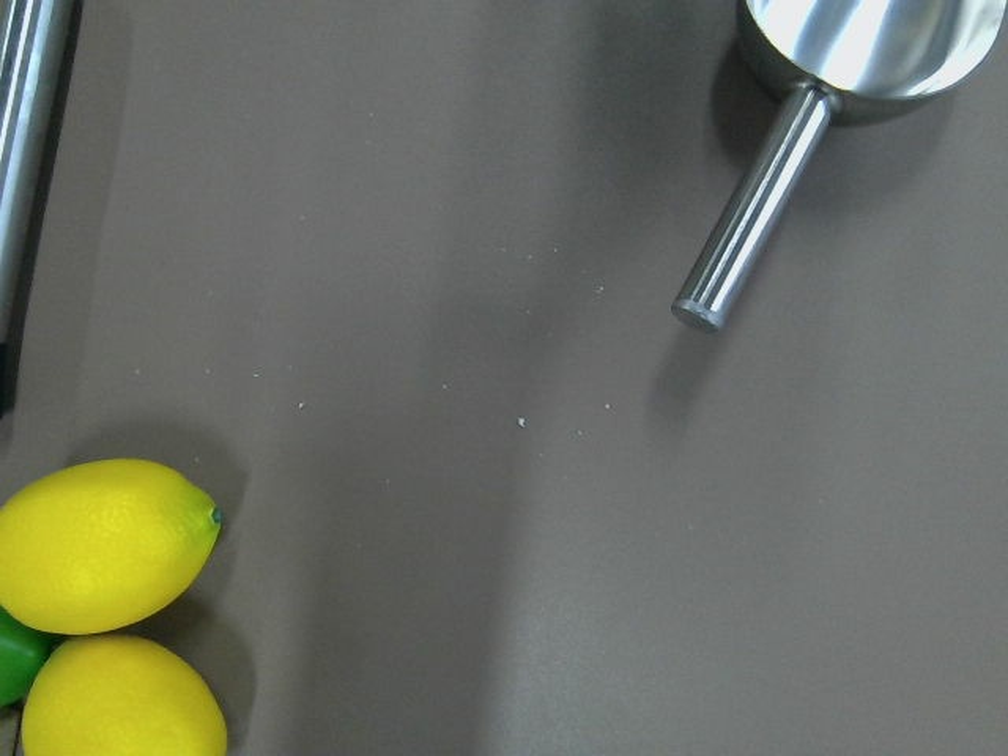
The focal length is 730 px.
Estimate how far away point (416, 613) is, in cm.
31.6
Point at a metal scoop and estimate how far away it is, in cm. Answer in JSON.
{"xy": [844, 62], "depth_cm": 27.3}
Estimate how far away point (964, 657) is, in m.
0.297
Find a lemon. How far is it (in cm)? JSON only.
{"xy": [106, 539], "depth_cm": 27.2}
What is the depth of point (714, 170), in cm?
30.8
